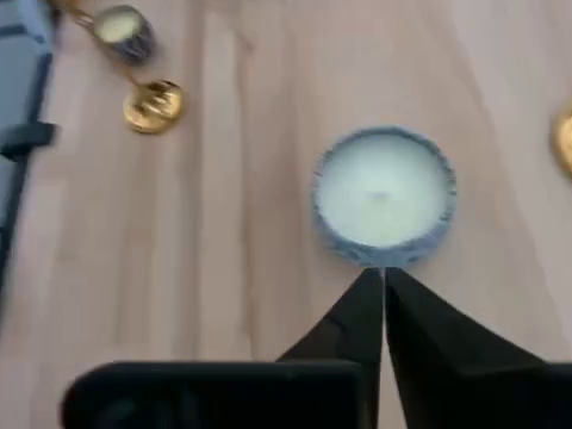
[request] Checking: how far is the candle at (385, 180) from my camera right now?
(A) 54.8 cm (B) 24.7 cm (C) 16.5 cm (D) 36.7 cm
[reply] C
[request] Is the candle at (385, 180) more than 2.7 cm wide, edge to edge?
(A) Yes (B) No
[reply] A
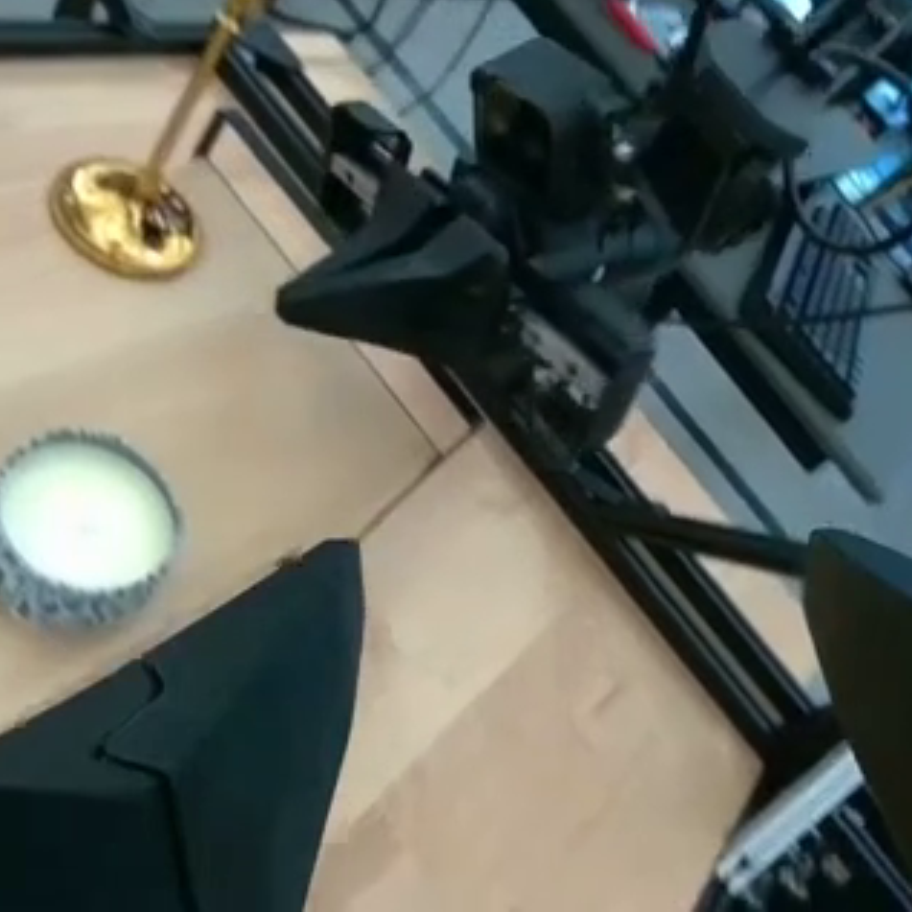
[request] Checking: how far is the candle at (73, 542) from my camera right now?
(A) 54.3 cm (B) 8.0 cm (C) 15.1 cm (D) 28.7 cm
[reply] D
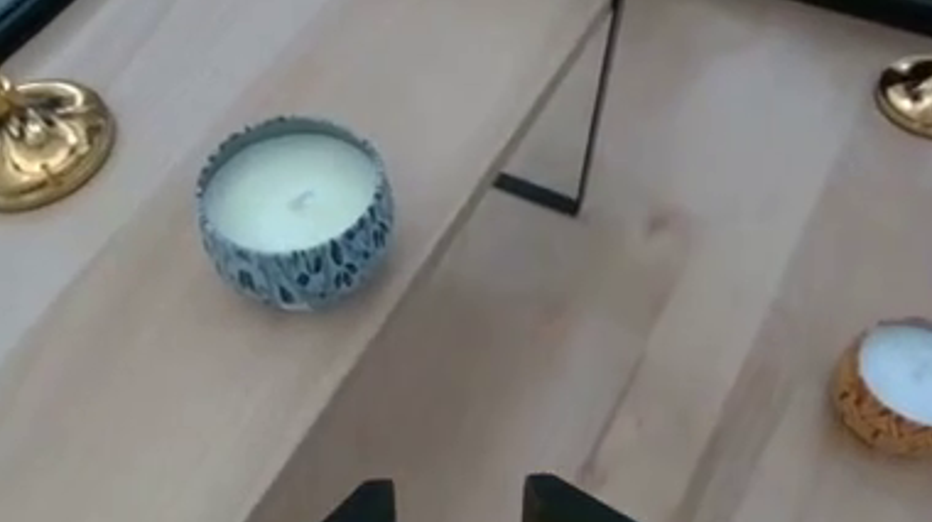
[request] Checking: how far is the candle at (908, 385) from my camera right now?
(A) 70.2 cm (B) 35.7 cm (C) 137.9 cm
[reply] B
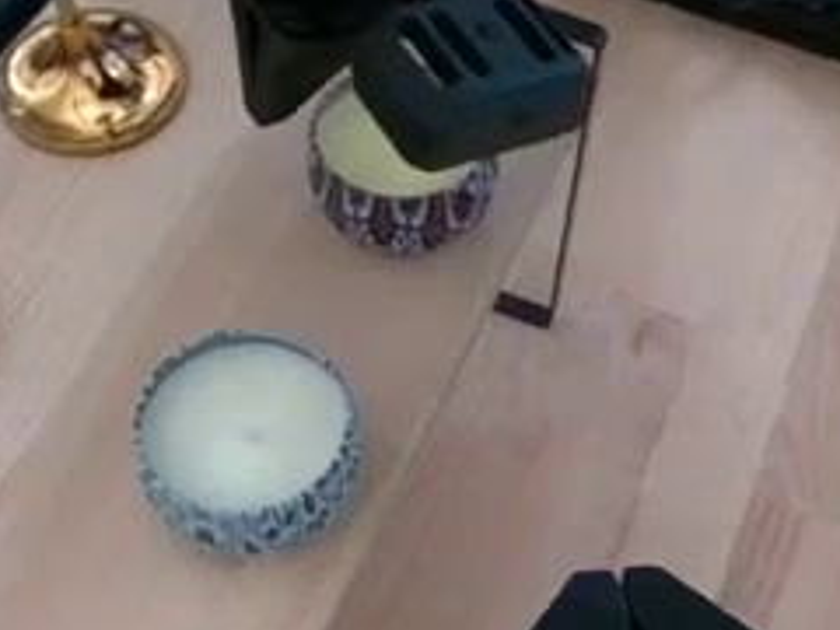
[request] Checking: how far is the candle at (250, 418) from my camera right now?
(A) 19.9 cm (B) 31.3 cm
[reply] B
